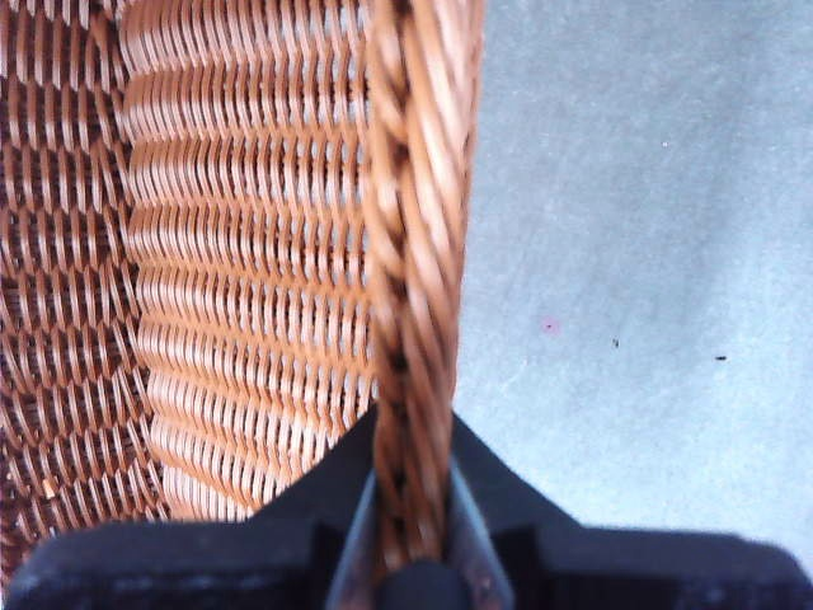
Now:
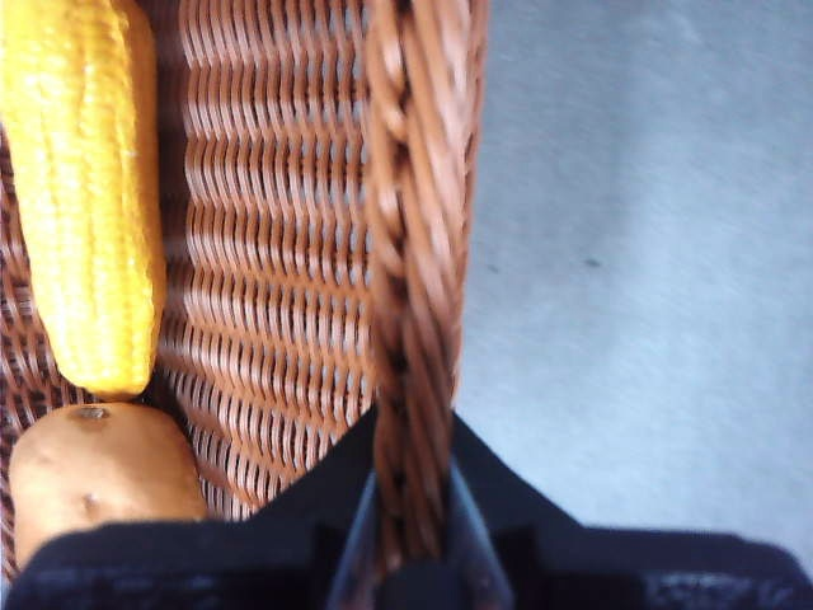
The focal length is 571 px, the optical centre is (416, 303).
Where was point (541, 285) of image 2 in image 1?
[662, 370]
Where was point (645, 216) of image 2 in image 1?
[784, 323]
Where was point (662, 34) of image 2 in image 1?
out of view
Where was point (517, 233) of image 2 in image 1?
[647, 313]
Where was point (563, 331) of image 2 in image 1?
[677, 420]
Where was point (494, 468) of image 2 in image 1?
on the gripper
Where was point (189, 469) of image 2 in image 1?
hidden
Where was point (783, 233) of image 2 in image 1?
out of view
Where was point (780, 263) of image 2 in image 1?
out of view
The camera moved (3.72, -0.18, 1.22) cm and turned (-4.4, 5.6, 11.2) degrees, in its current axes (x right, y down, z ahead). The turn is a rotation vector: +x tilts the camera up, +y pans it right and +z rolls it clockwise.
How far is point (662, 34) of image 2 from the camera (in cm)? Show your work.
Match in image 1: out of view, so can't triangulate
Depth by eye ~ 29.8 cm
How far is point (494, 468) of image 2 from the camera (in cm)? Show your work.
Match in image 1: it moves with the camera, so can't triangulate
Depth by eye ~ 9.7 cm
